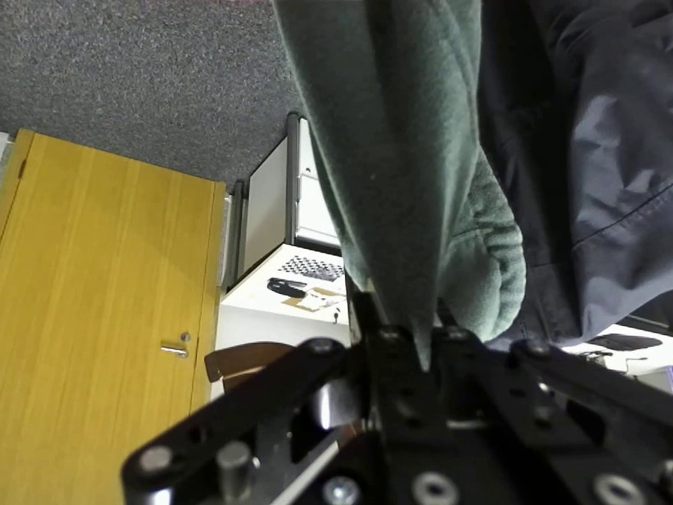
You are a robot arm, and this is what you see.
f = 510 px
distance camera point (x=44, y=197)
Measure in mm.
2131 millimeters
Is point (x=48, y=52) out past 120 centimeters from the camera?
yes
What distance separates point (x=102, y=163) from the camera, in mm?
2320 millimeters
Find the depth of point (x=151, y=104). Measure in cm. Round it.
211 centimeters
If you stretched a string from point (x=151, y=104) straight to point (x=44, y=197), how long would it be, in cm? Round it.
61 centimeters
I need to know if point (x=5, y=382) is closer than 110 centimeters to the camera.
no
